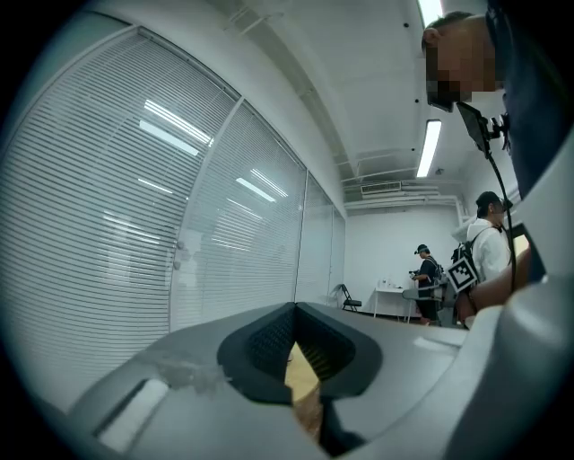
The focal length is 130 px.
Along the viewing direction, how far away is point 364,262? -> 2.962 m
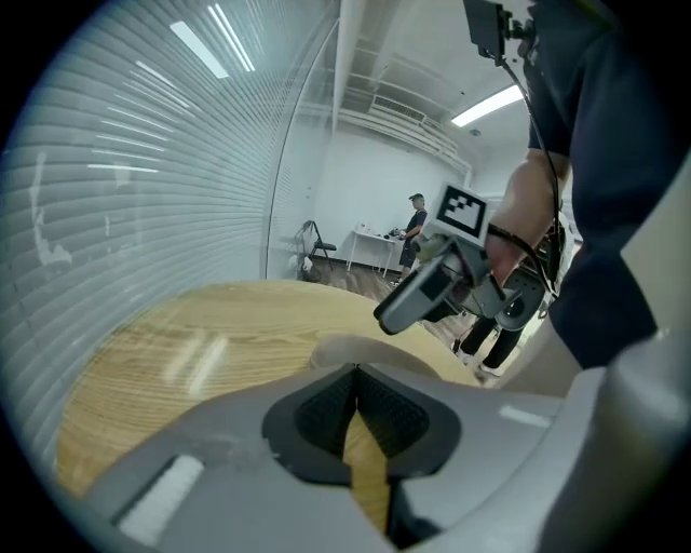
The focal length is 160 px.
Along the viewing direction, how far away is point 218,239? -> 0.434 m
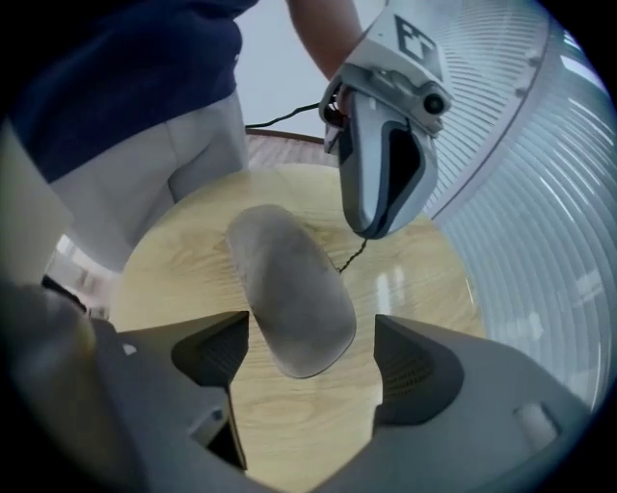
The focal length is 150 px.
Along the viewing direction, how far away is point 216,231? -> 0.190 m
